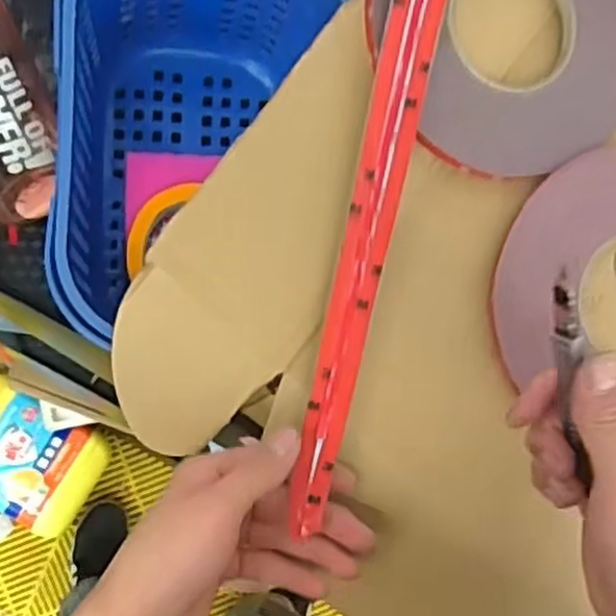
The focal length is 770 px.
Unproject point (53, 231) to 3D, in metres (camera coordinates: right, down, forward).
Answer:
(-0.139, -0.039, 0.417)

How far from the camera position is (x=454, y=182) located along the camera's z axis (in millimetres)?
480

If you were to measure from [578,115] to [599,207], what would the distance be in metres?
0.055

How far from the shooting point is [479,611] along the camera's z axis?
0.447m

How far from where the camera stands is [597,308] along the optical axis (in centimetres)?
49.2

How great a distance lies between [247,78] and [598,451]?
349 mm

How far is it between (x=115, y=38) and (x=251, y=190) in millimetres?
169

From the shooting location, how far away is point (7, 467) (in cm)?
110.9

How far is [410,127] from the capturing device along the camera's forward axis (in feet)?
1.474

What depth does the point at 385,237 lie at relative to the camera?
1.446 feet

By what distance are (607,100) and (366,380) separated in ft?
0.716

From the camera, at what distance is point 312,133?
0.446 metres

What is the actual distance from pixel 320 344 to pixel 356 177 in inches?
3.61

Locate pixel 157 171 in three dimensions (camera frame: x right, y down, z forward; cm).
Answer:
(-10.5, -8.9, 54.4)

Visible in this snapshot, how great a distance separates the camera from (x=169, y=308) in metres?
0.404

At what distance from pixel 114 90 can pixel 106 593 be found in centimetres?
34.3

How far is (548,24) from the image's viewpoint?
51.7 centimetres

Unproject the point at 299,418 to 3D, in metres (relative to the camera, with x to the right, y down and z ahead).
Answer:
(-0.006, 0.063, 0.421)
